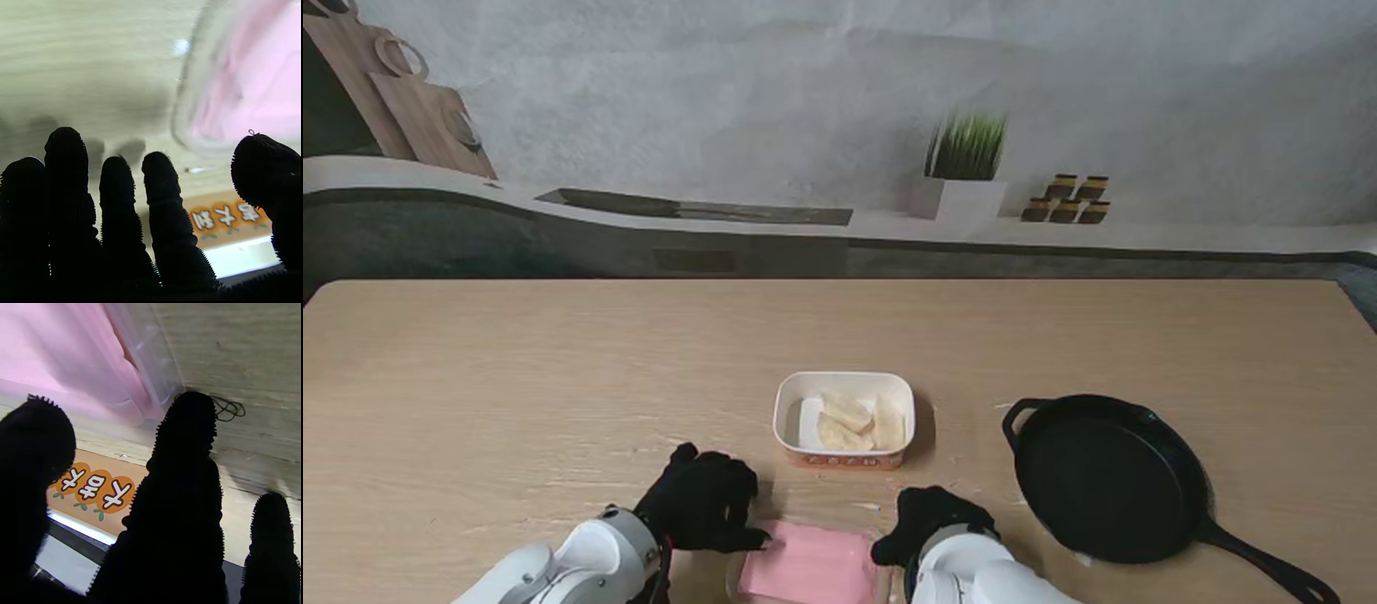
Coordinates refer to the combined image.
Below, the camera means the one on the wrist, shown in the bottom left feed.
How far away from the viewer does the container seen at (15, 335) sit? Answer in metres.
0.12 metres
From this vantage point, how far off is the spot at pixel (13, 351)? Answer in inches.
5 inches
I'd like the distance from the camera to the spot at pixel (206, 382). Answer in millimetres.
97 millimetres
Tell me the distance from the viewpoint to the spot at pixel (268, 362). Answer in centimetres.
8 centimetres
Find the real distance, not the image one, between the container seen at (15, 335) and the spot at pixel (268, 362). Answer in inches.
4 inches
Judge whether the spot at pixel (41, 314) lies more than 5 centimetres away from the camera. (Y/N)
Y
